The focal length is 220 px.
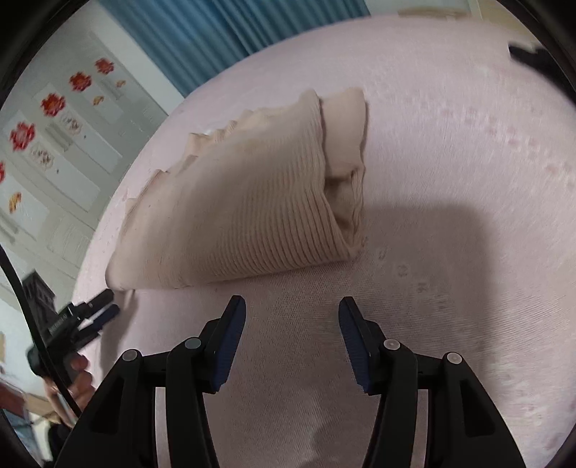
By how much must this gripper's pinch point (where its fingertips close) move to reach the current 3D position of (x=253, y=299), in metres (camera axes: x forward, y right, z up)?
(0.012, -0.026, 0.001)

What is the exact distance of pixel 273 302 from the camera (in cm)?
13.3

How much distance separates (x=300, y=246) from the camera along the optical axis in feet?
0.424

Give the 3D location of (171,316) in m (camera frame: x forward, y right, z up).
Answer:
(0.169, -0.107, -0.063)

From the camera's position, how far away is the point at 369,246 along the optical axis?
4.99 inches

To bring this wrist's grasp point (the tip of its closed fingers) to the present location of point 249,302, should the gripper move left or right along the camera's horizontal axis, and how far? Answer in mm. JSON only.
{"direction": "left", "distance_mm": 29}

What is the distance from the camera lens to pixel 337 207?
146 millimetres

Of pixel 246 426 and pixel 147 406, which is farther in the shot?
pixel 246 426

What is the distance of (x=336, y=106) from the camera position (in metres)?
0.199

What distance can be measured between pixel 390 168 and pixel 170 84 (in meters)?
2.506

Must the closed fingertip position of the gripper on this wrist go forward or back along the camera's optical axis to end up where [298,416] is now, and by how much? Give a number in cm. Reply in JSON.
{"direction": "back", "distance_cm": 3.7}

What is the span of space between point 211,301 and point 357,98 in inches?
9.60

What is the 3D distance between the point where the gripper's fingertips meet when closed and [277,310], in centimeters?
1.0

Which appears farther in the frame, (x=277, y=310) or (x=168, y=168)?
(x=168, y=168)

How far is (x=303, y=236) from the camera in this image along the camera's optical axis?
0.127 meters

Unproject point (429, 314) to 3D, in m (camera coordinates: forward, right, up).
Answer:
(0.093, 0.070, -0.035)

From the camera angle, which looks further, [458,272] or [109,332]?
[109,332]

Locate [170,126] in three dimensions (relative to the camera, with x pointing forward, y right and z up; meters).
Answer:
(0.698, -0.483, 0.475)

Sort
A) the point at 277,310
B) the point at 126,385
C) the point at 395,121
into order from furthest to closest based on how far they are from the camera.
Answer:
the point at 395,121 → the point at 277,310 → the point at 126,385

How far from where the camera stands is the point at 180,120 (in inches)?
25.74

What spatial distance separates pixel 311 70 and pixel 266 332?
45.0 cm

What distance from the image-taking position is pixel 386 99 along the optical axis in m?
0.193

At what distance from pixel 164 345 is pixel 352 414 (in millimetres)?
159

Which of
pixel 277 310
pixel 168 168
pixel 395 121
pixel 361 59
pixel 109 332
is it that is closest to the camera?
pixel 277 310

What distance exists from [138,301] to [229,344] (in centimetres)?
19.5

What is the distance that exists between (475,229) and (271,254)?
5.02 inches

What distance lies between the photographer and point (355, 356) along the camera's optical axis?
78mm
